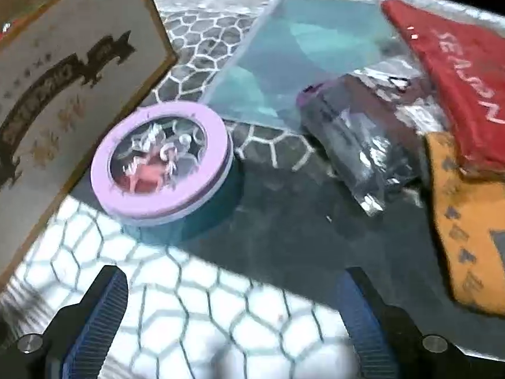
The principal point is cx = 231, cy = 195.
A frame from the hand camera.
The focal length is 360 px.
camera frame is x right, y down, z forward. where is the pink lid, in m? (-0.046, -0.018, 0.254)
